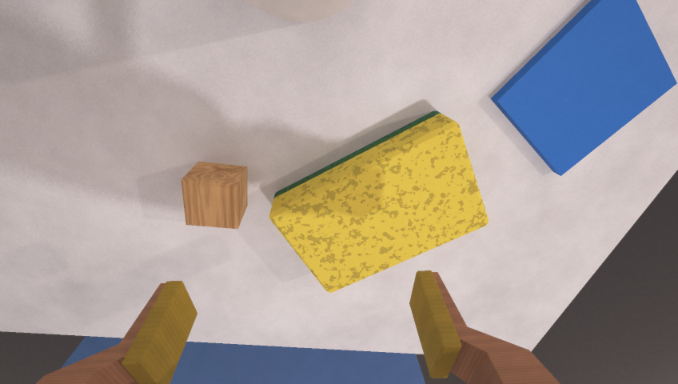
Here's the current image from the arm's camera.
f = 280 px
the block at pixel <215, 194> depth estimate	14 centimeters
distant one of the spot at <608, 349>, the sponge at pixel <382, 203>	The spot at <608, 349>
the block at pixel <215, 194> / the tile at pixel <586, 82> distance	20 centimeters
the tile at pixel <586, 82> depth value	15 centimeters
